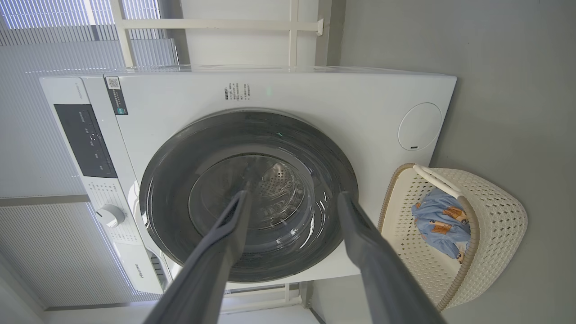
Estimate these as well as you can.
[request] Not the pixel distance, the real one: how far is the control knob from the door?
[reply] It's about 23.1 cm.
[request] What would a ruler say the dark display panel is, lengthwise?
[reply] Maybe 14.5 cm.
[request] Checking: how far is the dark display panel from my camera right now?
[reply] I'd say 40.5 cm.
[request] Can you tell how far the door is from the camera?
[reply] The camera is 40.3 cm from the door.
